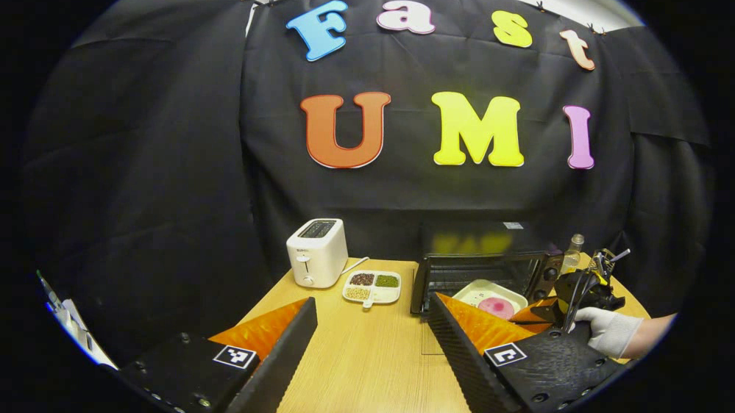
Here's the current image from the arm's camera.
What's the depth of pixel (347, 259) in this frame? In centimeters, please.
75.0 centimeters
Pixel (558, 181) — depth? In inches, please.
25.9 inches
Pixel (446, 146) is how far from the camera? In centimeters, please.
71.7 centimeters
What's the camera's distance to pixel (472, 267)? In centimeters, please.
57.9 centimeters
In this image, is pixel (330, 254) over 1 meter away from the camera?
no
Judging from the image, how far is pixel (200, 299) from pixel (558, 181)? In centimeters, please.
137.0 centimeters
